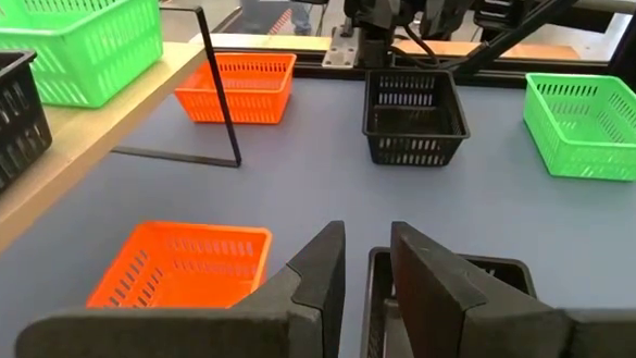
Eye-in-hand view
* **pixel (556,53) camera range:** 23.0 inches
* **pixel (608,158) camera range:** 13.5 inches
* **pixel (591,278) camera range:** 11.6 inches
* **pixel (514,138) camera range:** 17.3 inches
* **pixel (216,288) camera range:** 12.1 inches
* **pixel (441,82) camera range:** 18.2 inches
